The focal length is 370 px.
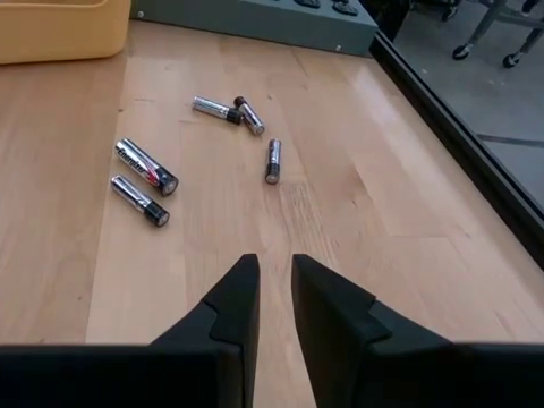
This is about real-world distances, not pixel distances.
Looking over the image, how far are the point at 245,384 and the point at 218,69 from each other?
0.345m

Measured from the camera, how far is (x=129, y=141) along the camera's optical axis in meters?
0.241

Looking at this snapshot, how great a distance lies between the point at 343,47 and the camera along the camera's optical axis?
18.12 inches

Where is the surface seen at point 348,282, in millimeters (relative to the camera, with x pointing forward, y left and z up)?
(87, -18, -18)

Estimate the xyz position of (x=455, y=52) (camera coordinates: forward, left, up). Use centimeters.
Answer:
(329.2, -155.9, 129.6)

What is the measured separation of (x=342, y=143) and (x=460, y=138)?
0.114m

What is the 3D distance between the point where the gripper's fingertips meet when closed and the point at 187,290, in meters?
0.095

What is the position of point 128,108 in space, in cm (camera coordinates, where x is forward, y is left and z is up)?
(28.4, 11.4, 7.6)

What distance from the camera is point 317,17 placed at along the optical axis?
42.8cm

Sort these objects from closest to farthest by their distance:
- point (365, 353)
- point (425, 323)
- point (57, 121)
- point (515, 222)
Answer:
point (365, 353), point (425, 323), point (57, 121), point (515, 222)

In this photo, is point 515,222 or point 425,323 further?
point 515,222

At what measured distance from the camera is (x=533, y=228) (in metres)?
0.287

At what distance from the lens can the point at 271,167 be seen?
0.267 metres

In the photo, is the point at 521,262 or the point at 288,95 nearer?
the point at 521,262

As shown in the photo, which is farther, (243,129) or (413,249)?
(243,129)

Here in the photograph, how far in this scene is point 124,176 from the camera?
0.232 metres

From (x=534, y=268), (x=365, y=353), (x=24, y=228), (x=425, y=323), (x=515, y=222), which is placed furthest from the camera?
(x=515, y=222)

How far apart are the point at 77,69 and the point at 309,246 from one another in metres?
0.247

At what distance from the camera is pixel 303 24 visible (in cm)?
43.0

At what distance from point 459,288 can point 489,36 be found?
4467mm

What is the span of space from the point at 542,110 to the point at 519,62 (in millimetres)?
929

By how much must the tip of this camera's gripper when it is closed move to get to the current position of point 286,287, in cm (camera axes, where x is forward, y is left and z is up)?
(9.8, -0.7, -2.8)

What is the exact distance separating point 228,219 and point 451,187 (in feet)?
0.661

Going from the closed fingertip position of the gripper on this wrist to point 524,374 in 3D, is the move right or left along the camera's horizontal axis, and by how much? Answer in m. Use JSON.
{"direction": "right", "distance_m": 0.024}

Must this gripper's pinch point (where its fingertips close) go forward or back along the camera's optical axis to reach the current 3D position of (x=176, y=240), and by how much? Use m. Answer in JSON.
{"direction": "forward", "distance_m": 0.100}

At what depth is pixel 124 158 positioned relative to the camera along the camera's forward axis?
9.22 inches

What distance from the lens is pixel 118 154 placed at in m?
0.243
